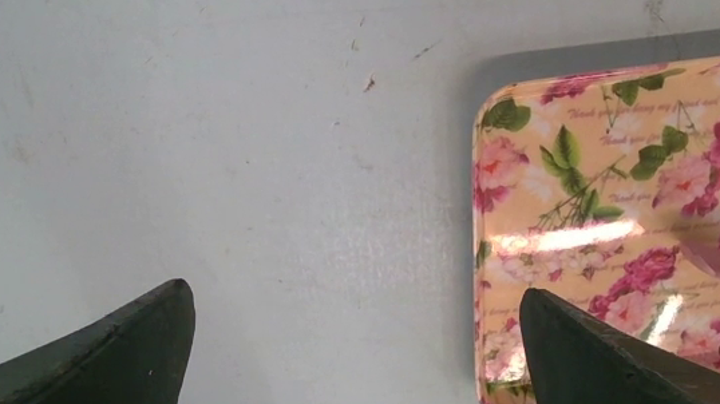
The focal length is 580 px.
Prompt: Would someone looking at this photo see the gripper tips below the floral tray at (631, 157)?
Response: yes

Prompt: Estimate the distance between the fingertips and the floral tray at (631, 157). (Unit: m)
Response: 0.238

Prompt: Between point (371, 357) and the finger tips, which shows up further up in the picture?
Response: the finger tips

